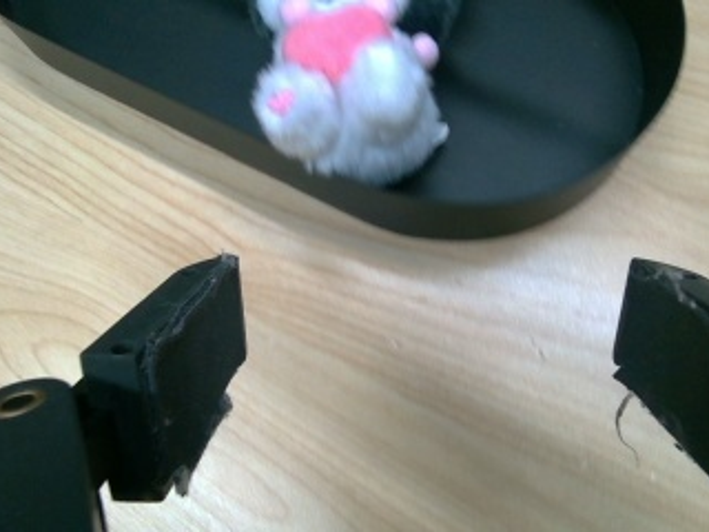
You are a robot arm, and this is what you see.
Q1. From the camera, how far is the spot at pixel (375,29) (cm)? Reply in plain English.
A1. Measured from the camera, the spot at pixel (375,29) is 13.6 centimetres away.

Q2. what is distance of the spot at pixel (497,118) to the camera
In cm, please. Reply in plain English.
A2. The distance between the lens and the spot at pixel (497,118) is 18.1 centimetres.

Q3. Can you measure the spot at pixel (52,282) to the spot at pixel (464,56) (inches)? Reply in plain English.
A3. In the real scene, the spot at pixel (52,282) and the spot at pixel (464,56) are separated by 7.0 inches, point to point.

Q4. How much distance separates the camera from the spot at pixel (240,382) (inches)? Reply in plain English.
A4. Relative to the camera, the spot at pixel (240,382) sits at a depth of 6.3 inches.

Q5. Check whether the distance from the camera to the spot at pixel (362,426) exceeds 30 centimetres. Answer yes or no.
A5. No

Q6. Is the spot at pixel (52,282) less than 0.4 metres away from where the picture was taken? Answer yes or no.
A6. Yes

